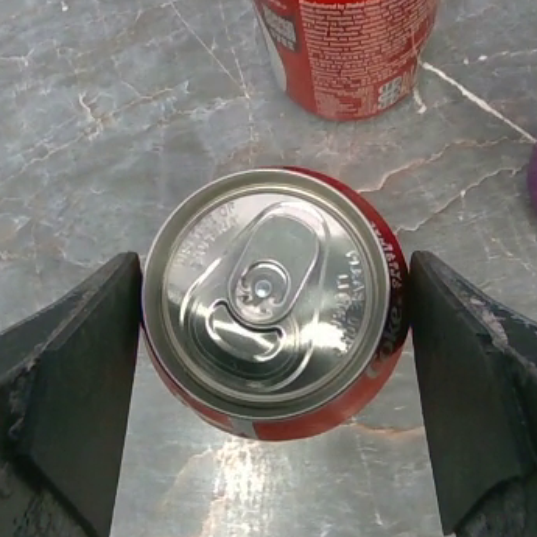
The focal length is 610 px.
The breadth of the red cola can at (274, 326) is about 2.2 inches.
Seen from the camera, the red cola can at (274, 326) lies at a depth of 5.0 inches.
